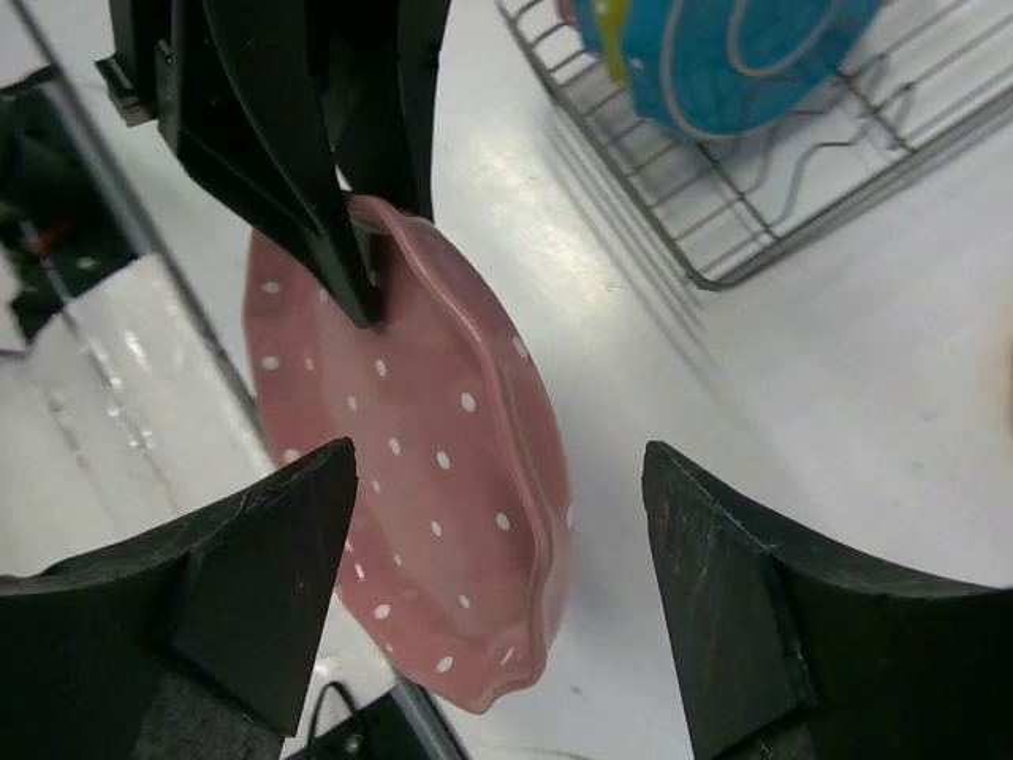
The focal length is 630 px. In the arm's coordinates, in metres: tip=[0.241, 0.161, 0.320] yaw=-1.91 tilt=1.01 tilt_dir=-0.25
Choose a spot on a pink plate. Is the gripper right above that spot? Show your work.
Pink plate: at (455, 566)
Spot straight below the gripper: (503, 454)
Error right in the picture ≈ -0.030 m
Error up in the picture ≈ -0.039 m
Picture right, in the arm's axes = (cos(yaw), sin(yaw)) = (cos(-1.91), sin(-1.91)) = (-0.333, -0.943)
Picture up, in the arm's axes = (-sin(yaw), cos(yaw)) = (0.943, -0.333)
Move = error right × picture right + error up × picture up = -0.030 × (-0.333, -0.943) + (-0.039) × (0.943, -0.333) = (-0.027, 0.041) m
Goal = tip + move = (0.241, 0.161) + (-0.027, 0.041) = (0.214, 0.202) m
Distance to move = √((-0.027)² + 0.041²) = 0.049 m
Lined up (within 0.02 m)? 0.049 ≥ 0.02, so no
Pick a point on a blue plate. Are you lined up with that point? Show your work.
Blue plate: at (716, 67)
Spot straight below the gripper: (503, 454)
Error right in the picture ≈ 0.091 m
Error up in the picture ≈ 0.232 m
Picture right, in the arm's axes = (cos(yaw), sin(yaw)) = (cos(-1.91), sin(-1.91)) = (-0.333, -0.943)
Picture up, in the arm's axes = (-sin(yaw), cos(yaw)) = (0.943, -0.333)
Move = error right × picture right + error up × picture up = 0.091 × (-0.333, -0.943) + 0.232 × (0.943, -0.333) = (0.188, -0.163) m
Goal = tip + move = (0.241, 0.161) + (0.188, -0.163) = (0.429, -0.002) m
Distance to move = √(0.188² + (-0.163)²) = 0.249 m
Lined up (within 0.02 m)? 0.249 ≥ 0.02, so no
